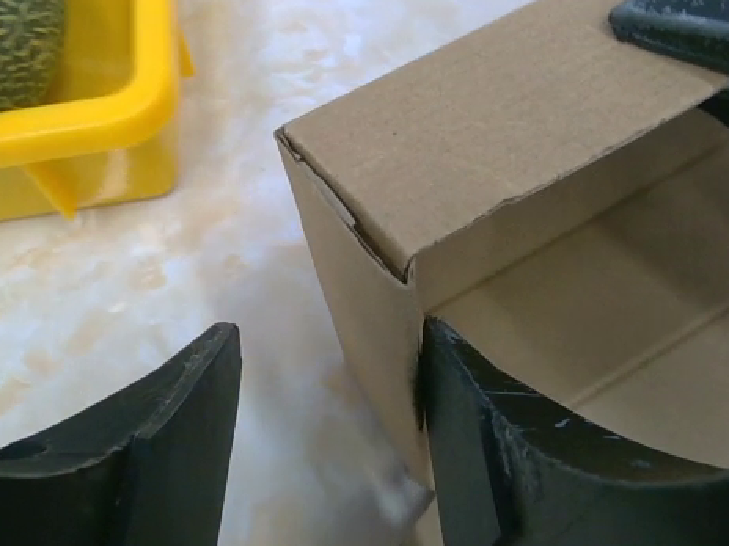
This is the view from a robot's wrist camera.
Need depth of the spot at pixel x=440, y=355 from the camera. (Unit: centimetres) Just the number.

12.2

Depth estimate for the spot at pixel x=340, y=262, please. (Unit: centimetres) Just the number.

13.8

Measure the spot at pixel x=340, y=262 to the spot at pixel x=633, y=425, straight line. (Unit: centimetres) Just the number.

11.1

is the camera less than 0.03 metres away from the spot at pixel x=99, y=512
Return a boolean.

false

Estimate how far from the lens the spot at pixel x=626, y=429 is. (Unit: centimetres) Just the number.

18.9

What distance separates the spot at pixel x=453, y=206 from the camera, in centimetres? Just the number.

11.3

